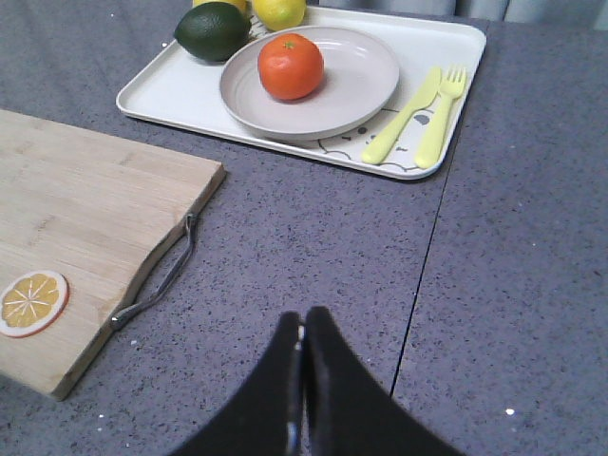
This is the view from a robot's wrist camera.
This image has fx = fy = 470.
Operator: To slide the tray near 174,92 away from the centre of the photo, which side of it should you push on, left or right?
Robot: right
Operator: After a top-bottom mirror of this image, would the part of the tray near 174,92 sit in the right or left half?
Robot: left
